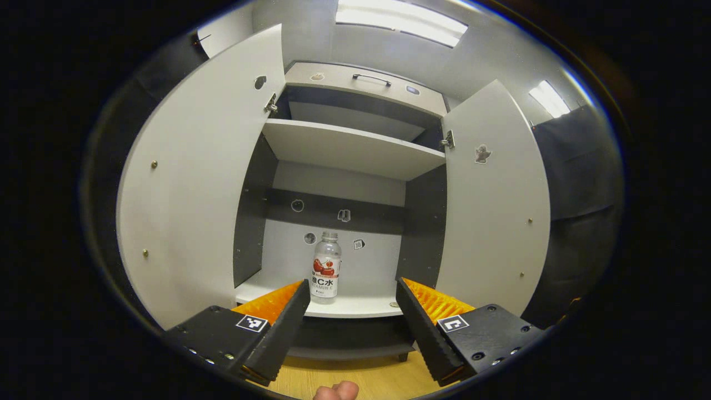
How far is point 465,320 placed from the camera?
60mm

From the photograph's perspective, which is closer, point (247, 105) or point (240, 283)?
point (247, 105)

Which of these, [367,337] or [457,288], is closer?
[457,288]

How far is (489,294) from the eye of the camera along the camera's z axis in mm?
196

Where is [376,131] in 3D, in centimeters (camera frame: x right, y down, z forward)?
(7.2, -27.6, 56.3)

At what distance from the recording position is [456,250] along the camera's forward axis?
1.047 ft

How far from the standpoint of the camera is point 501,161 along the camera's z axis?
0.752 feet

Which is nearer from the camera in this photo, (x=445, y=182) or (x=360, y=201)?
(x=445, y=182)

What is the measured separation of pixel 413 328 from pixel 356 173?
0.553m

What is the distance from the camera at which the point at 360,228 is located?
581 mm

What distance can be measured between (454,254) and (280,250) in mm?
493

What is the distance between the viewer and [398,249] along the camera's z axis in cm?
60.5

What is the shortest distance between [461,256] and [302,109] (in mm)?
609

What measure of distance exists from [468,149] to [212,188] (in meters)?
0.477

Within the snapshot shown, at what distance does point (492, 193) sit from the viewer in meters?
0.248

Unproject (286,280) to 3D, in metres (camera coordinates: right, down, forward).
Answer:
(-0.214, 0.275, 0.479)

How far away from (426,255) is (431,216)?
12.1cm

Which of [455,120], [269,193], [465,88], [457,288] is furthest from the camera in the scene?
[465,88]

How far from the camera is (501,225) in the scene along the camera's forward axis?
218 millimetres

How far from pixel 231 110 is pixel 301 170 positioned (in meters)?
0.382

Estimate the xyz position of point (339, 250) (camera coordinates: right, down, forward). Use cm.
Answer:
(-3.4, 11.8, 37.0)

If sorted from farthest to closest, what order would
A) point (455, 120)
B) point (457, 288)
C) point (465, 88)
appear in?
point (465, 88)
point (455, 120)
point (457, 288)

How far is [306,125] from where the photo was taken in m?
0.336
